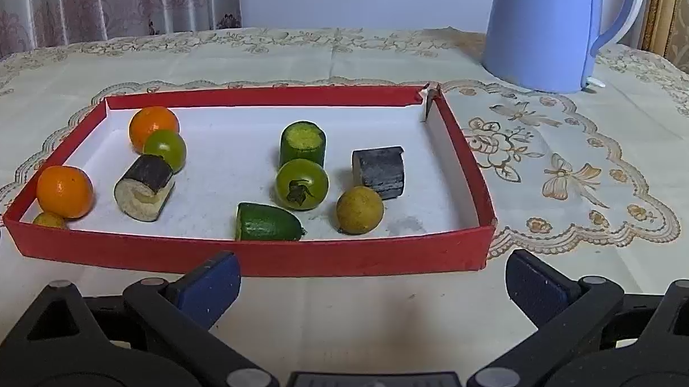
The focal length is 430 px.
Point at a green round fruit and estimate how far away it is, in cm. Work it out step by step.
Pixel: (300, 184)
Opposite edges: (275, 184), (328, 184)
Apparent size = 328 - 275 = 53 px
Actual size: about 3.4 cm
Depth = focal length * actual size / apparent size = 430 * 3.4 / 53 = 27.6 cm
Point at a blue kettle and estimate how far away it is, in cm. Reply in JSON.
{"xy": [546, 36], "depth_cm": 47.4}
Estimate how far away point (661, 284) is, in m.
0.224
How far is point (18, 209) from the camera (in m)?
0.211
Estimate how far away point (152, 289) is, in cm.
8.4
